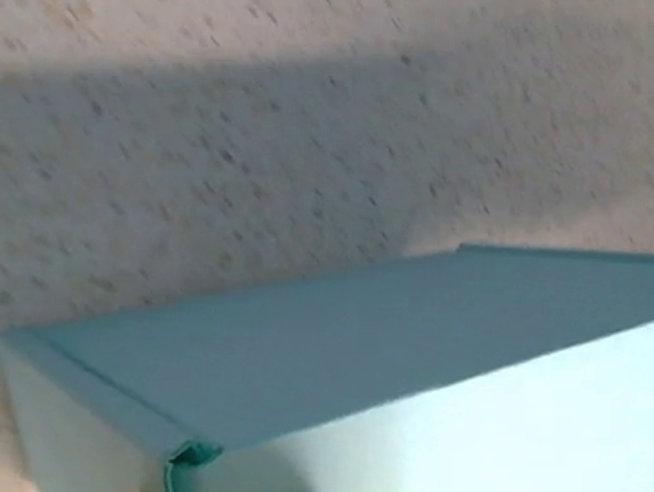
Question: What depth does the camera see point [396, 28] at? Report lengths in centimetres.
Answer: 28.7 centimeters

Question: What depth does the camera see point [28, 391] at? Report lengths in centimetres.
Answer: 14.4 centimeters

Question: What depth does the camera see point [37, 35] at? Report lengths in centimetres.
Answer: 18.5 centimeters

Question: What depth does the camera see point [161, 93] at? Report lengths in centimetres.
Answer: 21.0 centimeters

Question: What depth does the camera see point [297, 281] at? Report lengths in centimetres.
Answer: 23.1 centimeters

